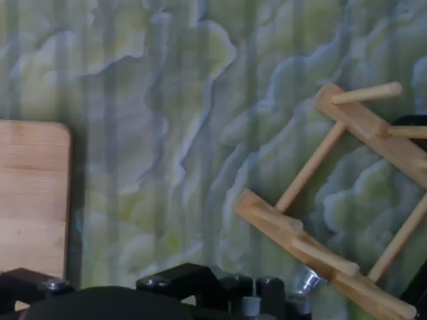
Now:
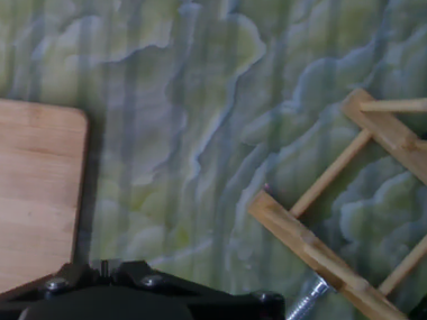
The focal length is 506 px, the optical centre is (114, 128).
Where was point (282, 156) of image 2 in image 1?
[262, 154]
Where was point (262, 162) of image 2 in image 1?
[243, 162]
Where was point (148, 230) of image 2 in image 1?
[138, 239]
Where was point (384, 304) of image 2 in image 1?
[375, 289]
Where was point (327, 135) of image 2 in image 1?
[303, 130]
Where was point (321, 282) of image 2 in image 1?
[312, 274]
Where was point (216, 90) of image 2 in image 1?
[193, 95]
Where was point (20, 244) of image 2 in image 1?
[11, 264]
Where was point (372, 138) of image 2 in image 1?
[346, 130]
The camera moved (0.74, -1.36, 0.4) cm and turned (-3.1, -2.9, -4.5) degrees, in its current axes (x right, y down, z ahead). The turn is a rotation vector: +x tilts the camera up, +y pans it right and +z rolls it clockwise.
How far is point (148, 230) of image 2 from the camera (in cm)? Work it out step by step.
Same point in image 1: (138, 239)
Lens distortion: small
Corrected for the turn = (138, 239) rotated by (3.1, 2.9, 4.5) degrees = (156, 213)
Parallax in y = 213 − 230 = -17 px
Pixels from centre = 213 − 128 = 85 px
Depth = (focal length × move down − pixels from centre × move ahead) ÷ parallax = (506 × (-1.36) − 85 × 0.4) ÷ (-17) = (-688.16 − 34) ÷ (-17) = -722.16 ÷ (-17) = 42.5 cm
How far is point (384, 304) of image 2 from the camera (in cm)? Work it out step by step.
Same point in image 1: (375, 289)
Lens distortion: small
Corrected for the turn = (375, 289) rotated by (3.1, 2.9, 4.5) degrees = (391, 284)
Parallax in y = 284 − 304 = -20 px
Pixels from centre = 284 − 128 = 156 px
Depth = (focal length × move down − pixels from centre × move ahead) ÷ parallax = (506 × (-1.36) − 156 × 0.4) ÷ (-20) = (-688.16 − 62.4) ÷ (-20) = -750.56 ÷ (-20) = 37.5 cm
